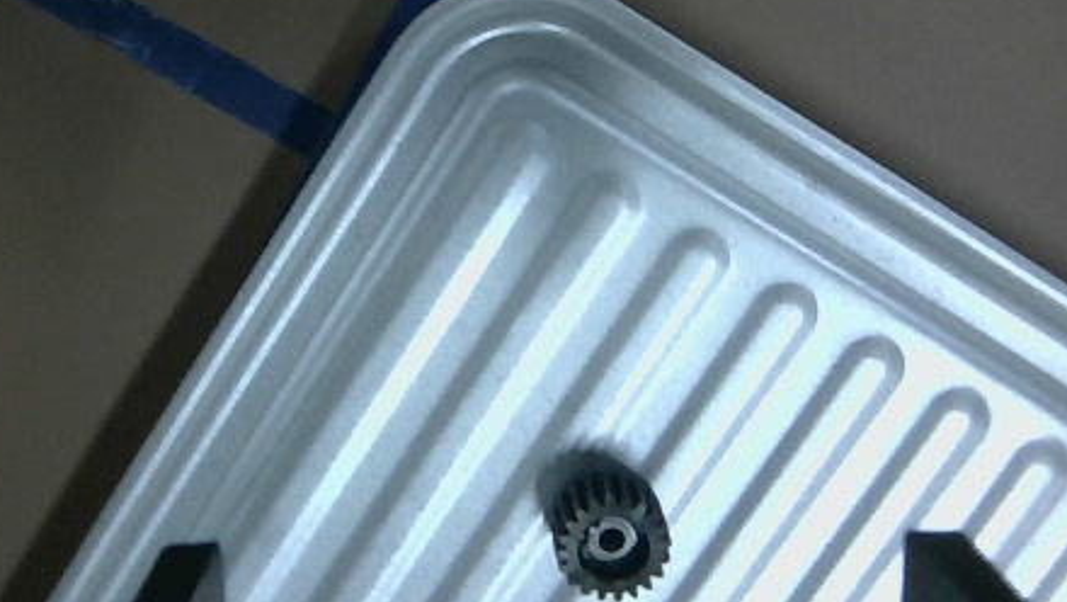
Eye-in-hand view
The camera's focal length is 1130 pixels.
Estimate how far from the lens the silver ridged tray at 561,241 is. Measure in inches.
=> 8.2 inches
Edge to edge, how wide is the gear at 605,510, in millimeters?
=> 20 millimeters
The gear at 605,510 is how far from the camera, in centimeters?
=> 20.4 centimeters
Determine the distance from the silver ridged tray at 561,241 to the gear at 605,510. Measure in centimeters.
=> 4.9 centimeters
